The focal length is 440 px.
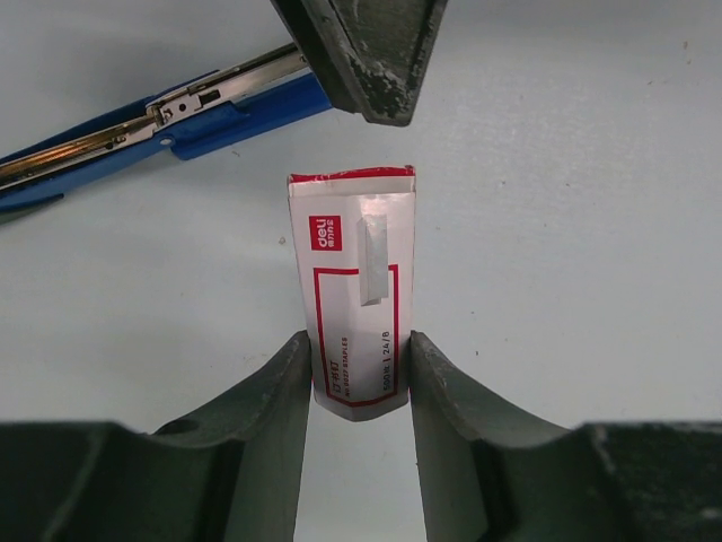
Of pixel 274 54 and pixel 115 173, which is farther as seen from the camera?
pixel 115 173

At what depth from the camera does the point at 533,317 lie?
0.790ft

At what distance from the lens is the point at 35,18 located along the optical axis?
26.2 centimetres

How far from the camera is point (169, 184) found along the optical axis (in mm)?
257

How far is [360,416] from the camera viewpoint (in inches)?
5.54

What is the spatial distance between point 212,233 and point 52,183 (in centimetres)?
8.9

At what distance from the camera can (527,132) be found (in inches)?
9.29

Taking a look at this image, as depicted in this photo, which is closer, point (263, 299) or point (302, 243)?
point (302, 243)

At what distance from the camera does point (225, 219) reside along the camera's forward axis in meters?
0.255

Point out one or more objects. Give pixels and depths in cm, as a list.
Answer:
- small red-and-white staple box (357, 271): 13.0 cm
- blue stapler (170, 117): 22.6 cm

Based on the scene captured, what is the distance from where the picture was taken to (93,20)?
258 millimetres

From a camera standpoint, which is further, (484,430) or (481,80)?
(481,80)

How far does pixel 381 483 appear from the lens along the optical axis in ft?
0.829

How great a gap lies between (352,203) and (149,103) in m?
0.163

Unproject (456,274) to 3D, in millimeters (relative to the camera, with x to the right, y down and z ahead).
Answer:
(50, 0, 244)

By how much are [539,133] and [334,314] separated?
0.553 feet

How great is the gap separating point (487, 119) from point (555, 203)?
59mm

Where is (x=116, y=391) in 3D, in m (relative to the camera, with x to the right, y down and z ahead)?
(-0.151, 0.071, 0.266)
